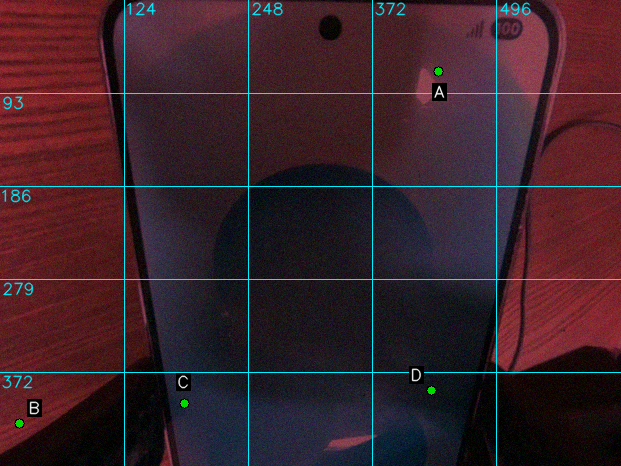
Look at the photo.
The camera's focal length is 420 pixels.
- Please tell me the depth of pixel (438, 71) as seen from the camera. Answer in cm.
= 6.6
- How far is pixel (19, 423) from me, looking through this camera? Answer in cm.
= 13.0
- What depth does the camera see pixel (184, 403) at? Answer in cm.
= 8.9
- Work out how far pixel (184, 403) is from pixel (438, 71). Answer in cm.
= 8.1
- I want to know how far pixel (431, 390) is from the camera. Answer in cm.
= 8.9
